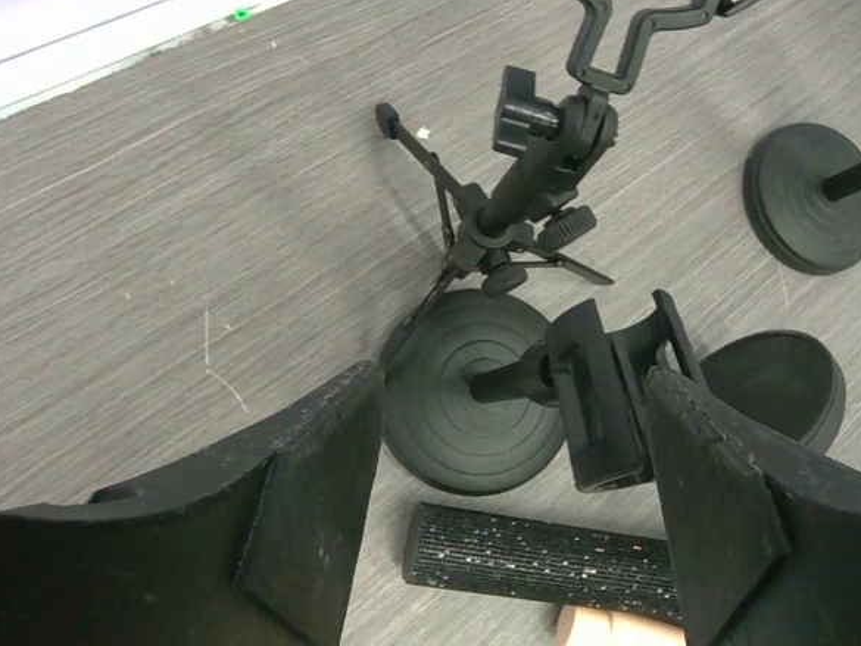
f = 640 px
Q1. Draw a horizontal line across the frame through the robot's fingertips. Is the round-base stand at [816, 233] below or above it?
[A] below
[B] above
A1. B

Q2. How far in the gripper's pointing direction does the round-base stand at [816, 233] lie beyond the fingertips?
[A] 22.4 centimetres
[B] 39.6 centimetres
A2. A

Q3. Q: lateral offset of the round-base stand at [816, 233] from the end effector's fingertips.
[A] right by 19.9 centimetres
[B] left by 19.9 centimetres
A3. A

